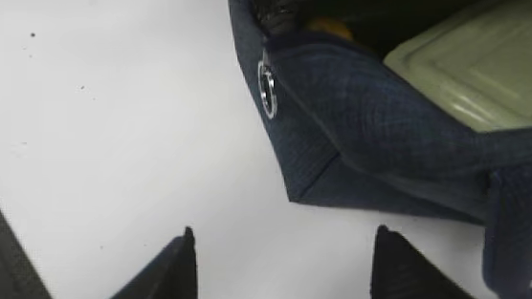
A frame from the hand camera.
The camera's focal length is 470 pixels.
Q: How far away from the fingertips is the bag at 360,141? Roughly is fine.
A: ~4 cm
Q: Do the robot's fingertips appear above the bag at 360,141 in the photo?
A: no
